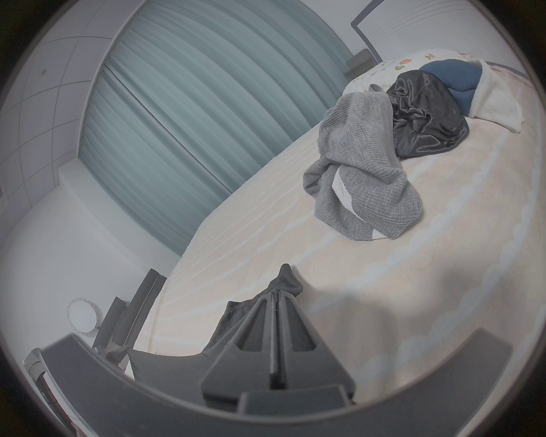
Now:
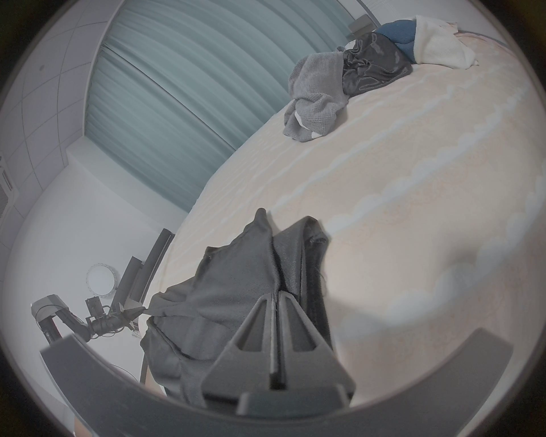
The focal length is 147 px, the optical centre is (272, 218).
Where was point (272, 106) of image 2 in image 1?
[270, 149]
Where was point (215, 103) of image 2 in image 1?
[211, 143]
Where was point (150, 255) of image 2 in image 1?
[135, 297]
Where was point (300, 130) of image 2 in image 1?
[345, 215]
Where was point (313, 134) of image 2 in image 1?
[374, 233]
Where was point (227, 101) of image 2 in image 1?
[224, 141]
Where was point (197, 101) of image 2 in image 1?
[193, 139]
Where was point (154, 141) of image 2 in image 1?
[146, 177]
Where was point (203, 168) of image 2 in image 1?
[196, 210]
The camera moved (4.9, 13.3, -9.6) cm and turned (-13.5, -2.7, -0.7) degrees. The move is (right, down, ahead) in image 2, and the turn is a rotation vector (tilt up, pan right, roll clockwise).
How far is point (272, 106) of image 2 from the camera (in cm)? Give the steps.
Match in image 1: (270, 149)
Lens distortion: too large to triangulate
Estimated depth ≈ 112.1 cm
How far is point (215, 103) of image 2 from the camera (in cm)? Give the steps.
Match in image 1: (211, 143)
Lens distortion: too large to triangulate
Estimated depth ≈ 108.8 cm
